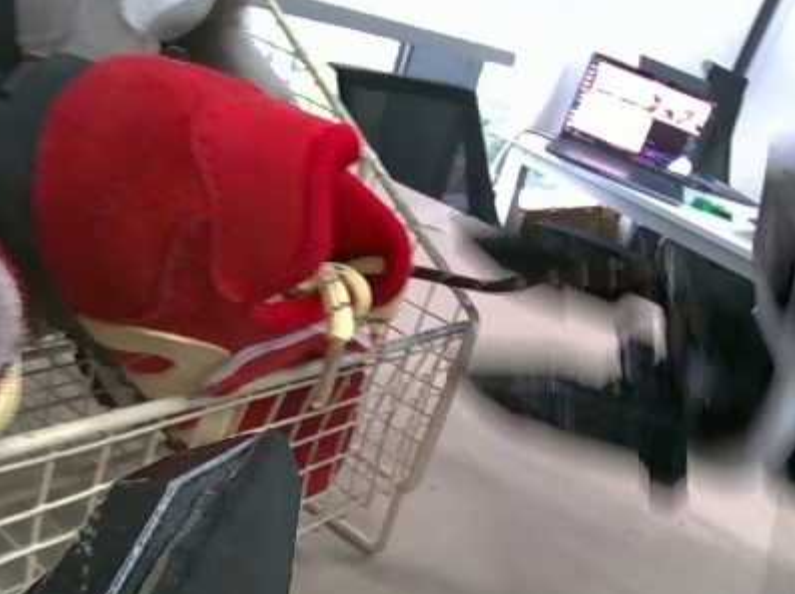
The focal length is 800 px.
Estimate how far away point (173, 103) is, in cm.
18.1
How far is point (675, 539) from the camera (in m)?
0.394
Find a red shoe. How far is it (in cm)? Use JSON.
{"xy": [205, 217], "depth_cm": 17.9}
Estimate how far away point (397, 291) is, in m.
0.222
